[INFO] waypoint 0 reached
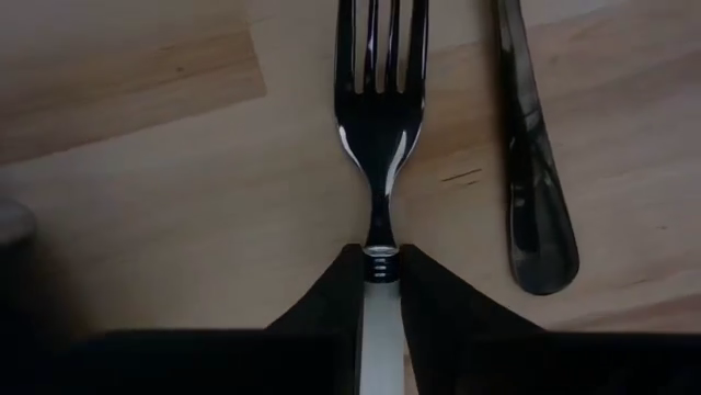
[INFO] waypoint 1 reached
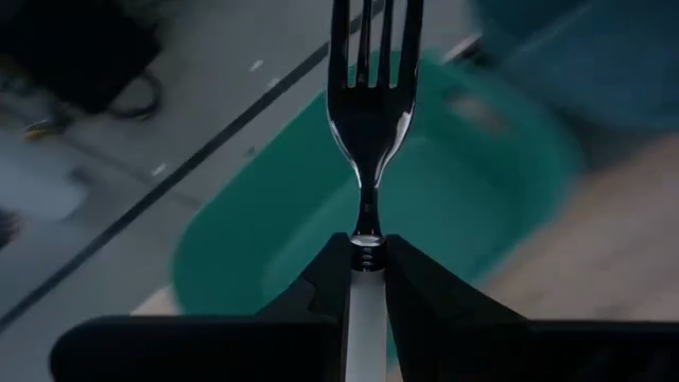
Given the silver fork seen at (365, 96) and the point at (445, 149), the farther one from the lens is the point at (445, 149).
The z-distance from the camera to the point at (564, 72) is 33.7 centimeters.
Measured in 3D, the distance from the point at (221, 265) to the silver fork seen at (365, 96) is 24.3 centimeters.
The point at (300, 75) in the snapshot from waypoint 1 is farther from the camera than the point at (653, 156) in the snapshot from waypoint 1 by 129.5 centimeters.
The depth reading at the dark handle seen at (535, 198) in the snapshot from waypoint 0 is 9.4 centimeters.
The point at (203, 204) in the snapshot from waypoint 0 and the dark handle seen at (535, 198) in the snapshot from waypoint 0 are 8.9 centimeters apart.
